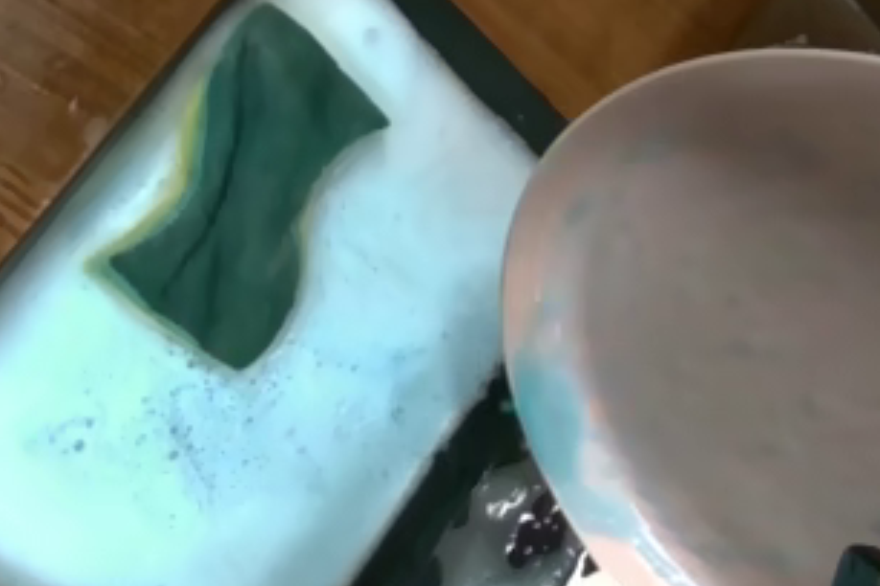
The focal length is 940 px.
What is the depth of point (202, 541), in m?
0.346
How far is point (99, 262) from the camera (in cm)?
33.0
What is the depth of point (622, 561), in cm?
27.5
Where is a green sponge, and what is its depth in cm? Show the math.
Position in the image: (202, 262)
Endpoints: (173, 324), (330, 56)
Apparent span = √((330 - 173)² + (324 - 56)²) = 311 px
Physical span ≈ 11.5 cm
Depth = focal length · physical span / apparent span = 940 · 11.5 / 311 = 34.8 cm
